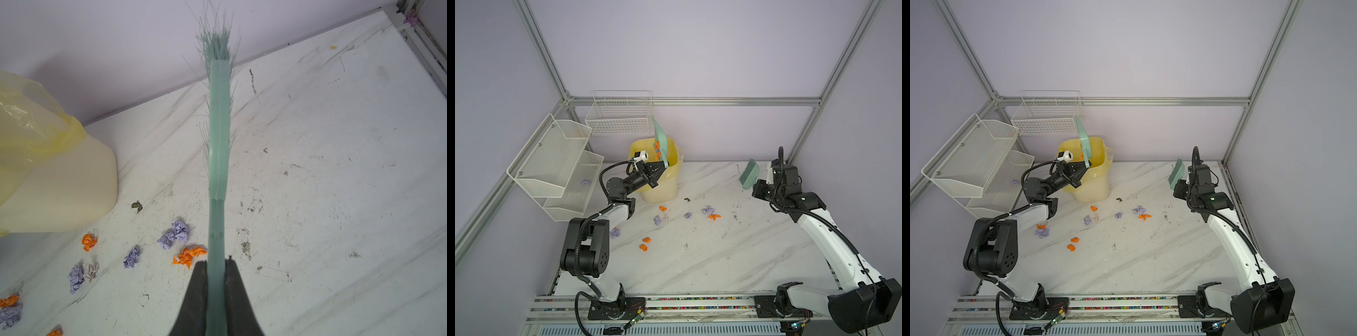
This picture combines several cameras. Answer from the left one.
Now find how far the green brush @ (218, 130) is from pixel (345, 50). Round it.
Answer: Roughly 44 cm
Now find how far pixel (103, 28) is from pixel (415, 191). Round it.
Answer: Roughly 61 cm
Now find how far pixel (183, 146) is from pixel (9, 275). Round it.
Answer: Roughly 56 cm
